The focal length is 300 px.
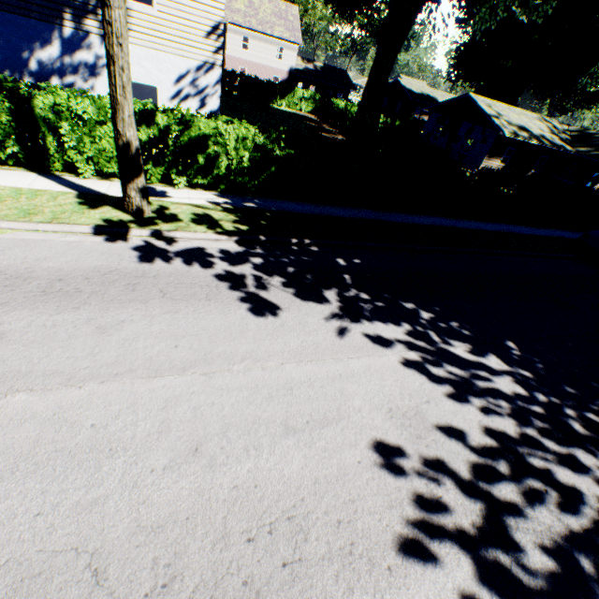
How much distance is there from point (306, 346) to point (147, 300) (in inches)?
124

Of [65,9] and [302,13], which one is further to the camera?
[302,13]

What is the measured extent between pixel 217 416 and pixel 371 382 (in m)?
2.68

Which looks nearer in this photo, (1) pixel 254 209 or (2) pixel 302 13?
(1) pixel 254 209

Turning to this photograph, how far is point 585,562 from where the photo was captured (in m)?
3.77

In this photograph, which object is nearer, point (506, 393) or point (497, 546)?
point (497, 546)

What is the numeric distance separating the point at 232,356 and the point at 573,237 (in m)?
20.7

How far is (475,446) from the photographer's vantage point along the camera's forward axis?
4.75 meters

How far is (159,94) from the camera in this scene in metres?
10.9

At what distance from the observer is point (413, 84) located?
184 feet

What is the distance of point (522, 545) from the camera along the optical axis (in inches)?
148

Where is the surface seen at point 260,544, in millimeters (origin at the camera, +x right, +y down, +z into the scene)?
(-418, 2635, 3225)

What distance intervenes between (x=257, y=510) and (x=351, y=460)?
141cm

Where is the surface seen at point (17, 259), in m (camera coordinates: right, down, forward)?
(-5.50, -0.78, 5.84)

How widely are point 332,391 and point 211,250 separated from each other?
15.7 feet

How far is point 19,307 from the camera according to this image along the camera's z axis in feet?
16.2

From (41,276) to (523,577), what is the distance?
859 cm

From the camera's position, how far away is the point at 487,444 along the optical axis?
4840mm

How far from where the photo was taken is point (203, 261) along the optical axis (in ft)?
23.6

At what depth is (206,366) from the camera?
4844 mm

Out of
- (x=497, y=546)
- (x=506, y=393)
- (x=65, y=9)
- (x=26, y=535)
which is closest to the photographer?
(x=26, y=535)

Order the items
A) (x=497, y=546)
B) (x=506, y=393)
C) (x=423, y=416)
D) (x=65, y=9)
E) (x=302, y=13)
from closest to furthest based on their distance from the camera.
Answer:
(x=497, y=546) < (x=423, y=416) < (x=506, y=393) < (x=65, y=9) < (x=302, y=13)

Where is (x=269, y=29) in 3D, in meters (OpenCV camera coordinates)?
(-4.28, -37.98, 42.12)
